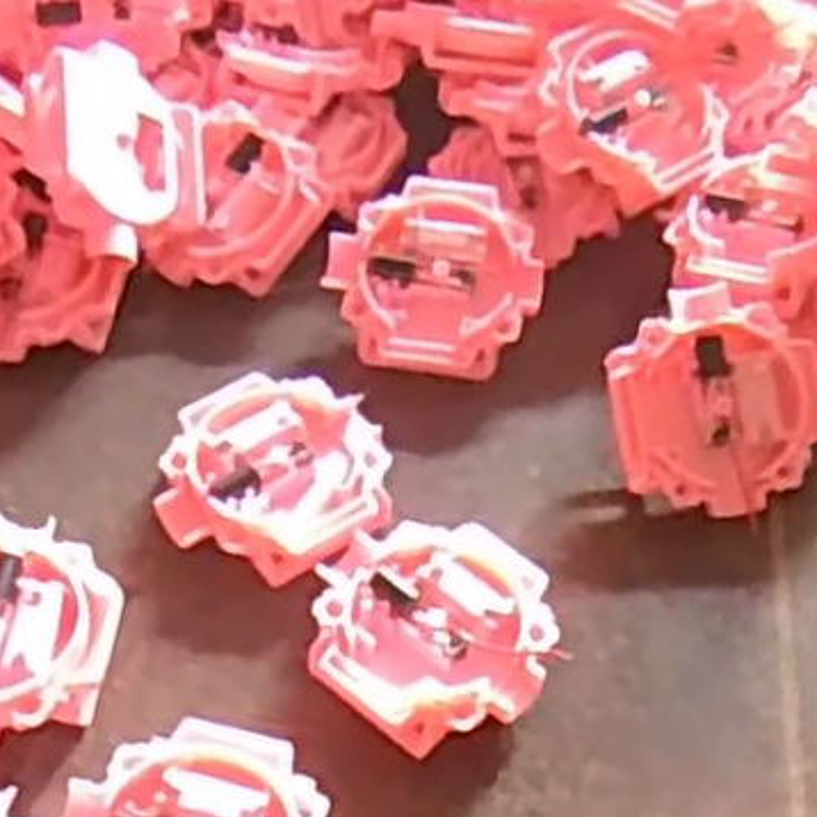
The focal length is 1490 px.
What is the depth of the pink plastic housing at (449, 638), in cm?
34.0
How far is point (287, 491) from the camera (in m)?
0.356
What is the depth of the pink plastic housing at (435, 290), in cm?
39.4
